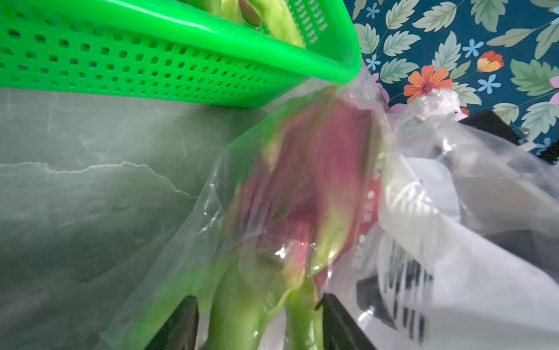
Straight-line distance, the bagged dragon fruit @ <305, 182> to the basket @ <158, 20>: 89 millimeters.
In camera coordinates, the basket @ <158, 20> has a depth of 87 millimeters.
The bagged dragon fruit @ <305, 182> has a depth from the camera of 115 millimeters.
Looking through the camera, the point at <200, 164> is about 180 millimeters away.
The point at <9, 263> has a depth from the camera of 97 millimeters.
